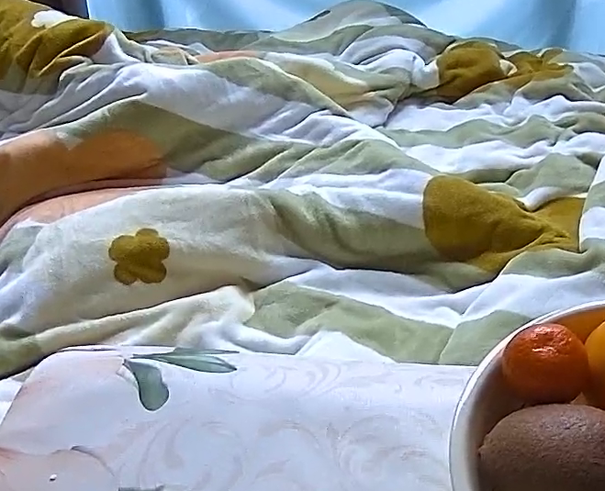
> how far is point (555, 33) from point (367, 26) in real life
~486 mm
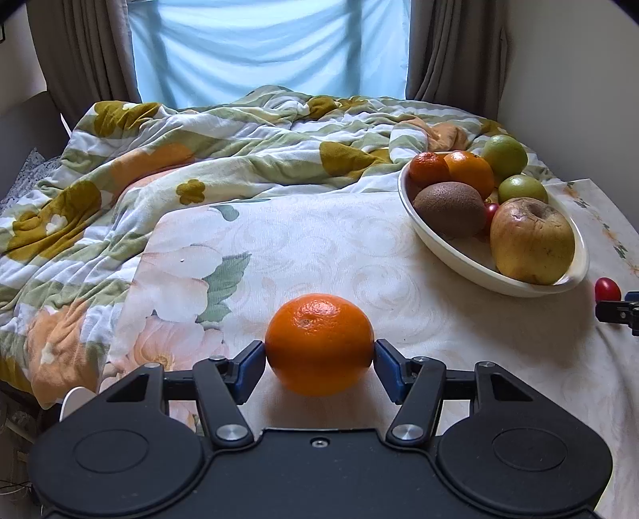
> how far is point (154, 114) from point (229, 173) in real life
~404 mm
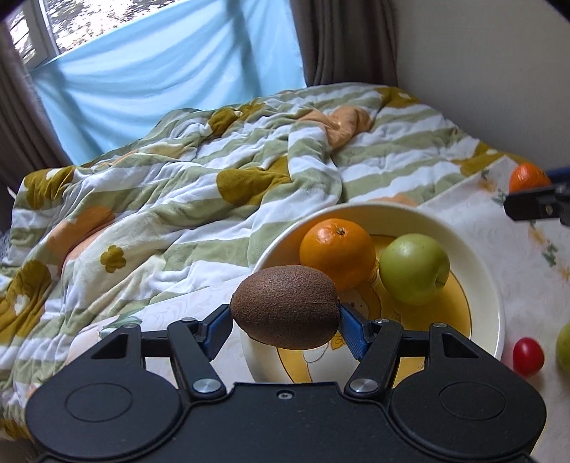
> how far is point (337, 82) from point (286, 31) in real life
~375 mm
